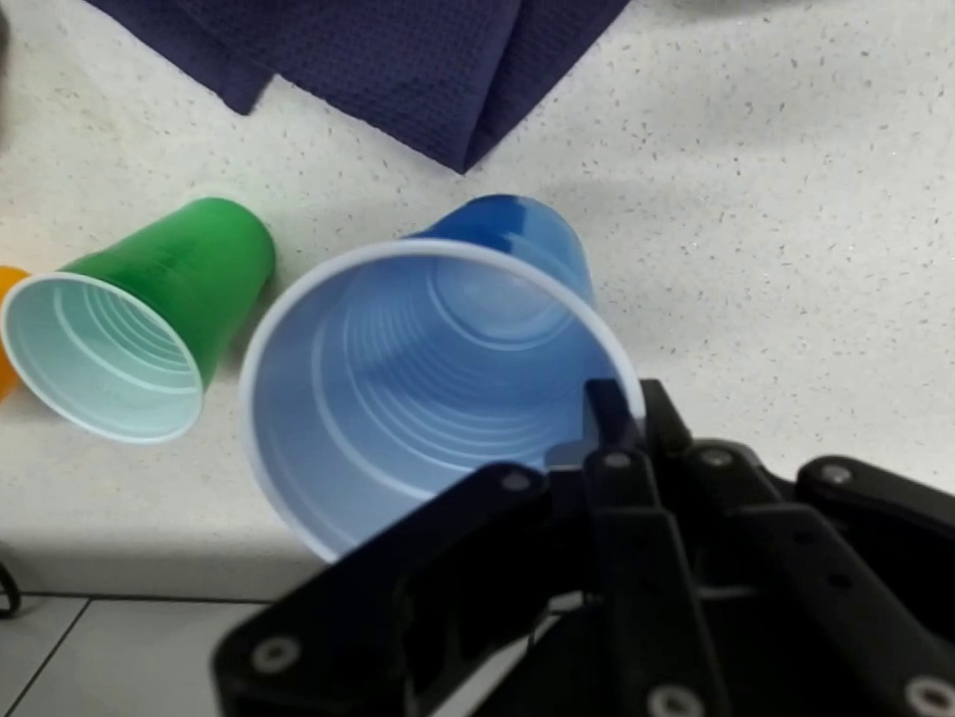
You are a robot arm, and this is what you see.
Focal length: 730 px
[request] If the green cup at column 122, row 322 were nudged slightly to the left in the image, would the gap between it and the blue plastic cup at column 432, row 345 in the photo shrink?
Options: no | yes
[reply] no
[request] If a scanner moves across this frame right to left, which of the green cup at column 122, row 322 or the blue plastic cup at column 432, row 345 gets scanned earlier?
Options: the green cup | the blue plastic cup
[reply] the blue plastic cup
